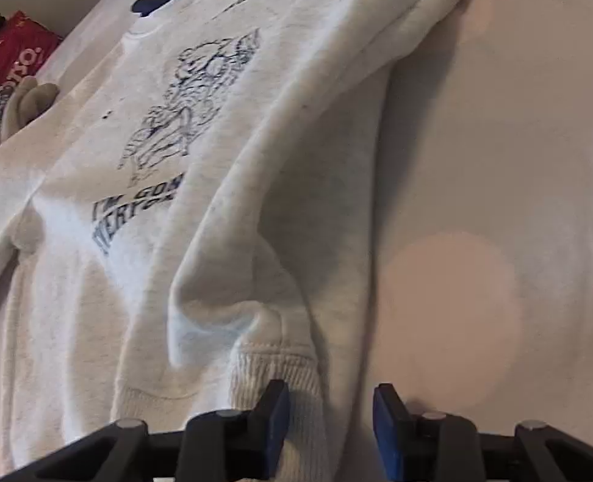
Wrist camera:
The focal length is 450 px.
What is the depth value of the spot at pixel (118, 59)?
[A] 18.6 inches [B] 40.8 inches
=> A
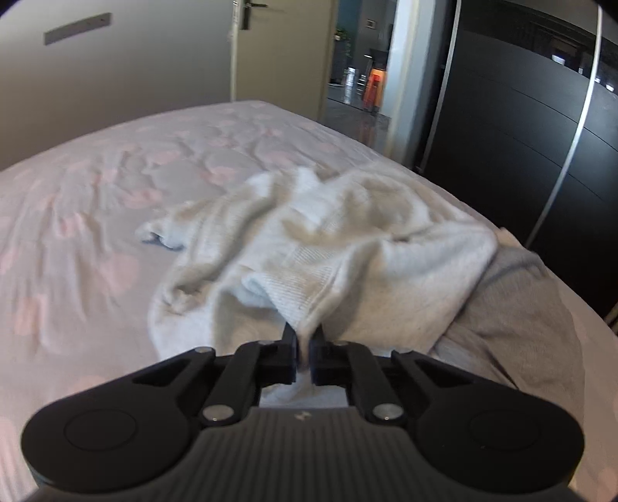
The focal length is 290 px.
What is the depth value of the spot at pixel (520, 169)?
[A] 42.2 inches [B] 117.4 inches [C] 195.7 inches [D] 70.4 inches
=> A
